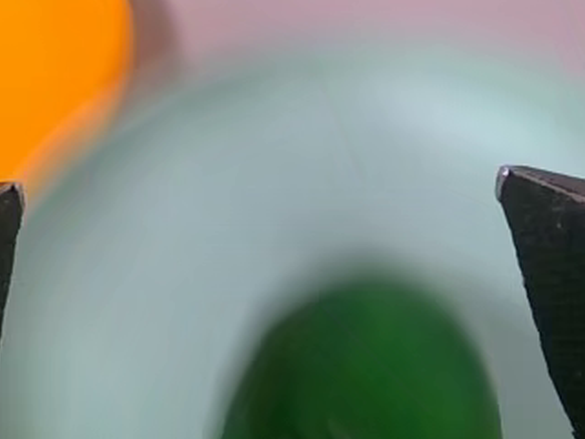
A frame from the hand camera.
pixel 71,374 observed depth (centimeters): 17
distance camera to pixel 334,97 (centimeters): 21
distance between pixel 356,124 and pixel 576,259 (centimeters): 12
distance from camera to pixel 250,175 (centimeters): 20
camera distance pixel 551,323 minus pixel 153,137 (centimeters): -11
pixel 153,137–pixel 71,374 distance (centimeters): 7
